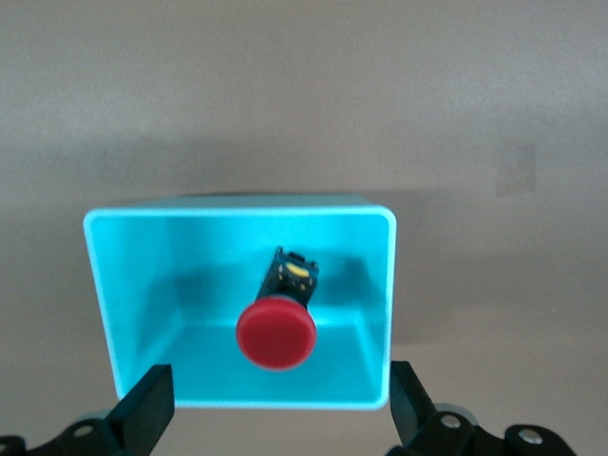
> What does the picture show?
A bright blue bin holding a red push button with a black body sits on a plain grayish surface, with two black gripper fingers at the bottom edge.
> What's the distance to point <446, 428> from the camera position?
10.1 centimetres.
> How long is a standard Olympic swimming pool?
A standard Olympic swimming pool is 50 meters long.
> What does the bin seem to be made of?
It seems to be made of smooth plastic.
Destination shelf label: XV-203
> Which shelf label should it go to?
It should go to the shelf labeled XV-203.
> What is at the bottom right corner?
A black gripper finger.
